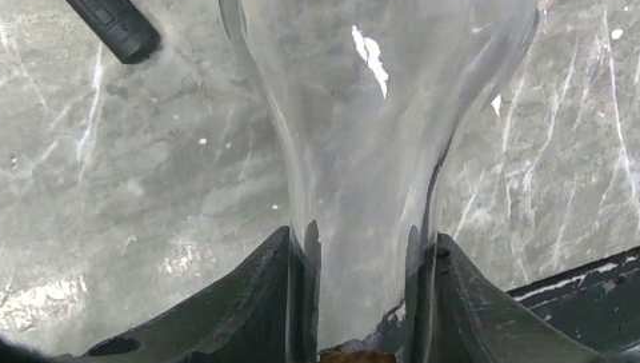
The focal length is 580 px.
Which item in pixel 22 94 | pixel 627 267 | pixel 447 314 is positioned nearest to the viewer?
pixel 447 314

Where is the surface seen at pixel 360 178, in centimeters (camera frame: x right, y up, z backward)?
(1.0, 0.1, -13.3)

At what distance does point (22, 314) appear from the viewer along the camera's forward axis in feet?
0.831

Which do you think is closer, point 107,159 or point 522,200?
point 107,159

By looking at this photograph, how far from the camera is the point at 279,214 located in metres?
0.275

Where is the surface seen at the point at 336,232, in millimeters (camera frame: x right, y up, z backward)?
(4, -11, -130)

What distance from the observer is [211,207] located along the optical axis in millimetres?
266

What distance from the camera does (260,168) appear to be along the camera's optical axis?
26.9cm

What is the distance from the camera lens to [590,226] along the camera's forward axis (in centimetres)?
32.9

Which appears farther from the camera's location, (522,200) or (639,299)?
(639,299)

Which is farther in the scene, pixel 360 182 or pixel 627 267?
pixel 627 267

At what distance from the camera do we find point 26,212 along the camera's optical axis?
0.246 meters

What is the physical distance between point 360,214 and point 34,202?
0.553 feet

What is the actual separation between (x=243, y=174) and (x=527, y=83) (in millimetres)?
157

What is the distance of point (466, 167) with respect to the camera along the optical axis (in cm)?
29.8

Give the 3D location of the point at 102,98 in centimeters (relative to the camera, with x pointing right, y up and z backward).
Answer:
(-8.7, 3.4, -24.5)

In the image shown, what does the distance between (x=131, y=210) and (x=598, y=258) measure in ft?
0.865

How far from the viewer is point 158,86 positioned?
0.820ft

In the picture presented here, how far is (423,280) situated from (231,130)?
0.504 ft

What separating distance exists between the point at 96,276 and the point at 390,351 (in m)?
0.178

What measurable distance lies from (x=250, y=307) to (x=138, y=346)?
0.067 feet

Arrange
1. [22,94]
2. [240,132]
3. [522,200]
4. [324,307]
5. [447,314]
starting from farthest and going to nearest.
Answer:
[522,200]
[240,132]
[22,94]
[324,307]
[447,314]

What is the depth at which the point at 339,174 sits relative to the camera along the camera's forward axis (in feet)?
0.436
